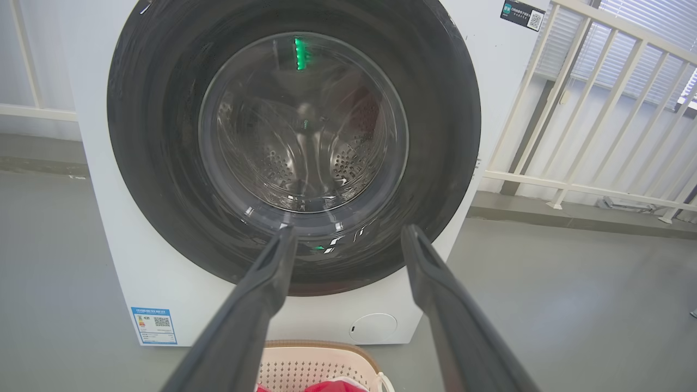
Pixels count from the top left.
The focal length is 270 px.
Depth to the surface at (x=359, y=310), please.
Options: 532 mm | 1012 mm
532 mm

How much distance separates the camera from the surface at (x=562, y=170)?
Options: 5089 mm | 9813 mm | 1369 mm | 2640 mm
1369 mm

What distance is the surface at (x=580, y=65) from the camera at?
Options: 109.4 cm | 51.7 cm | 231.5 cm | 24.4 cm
109.4 cm

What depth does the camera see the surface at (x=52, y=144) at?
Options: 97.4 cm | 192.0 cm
97.4 cm

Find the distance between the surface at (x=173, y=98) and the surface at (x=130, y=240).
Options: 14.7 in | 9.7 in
9.7 in

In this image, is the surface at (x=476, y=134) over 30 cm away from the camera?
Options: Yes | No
Yes

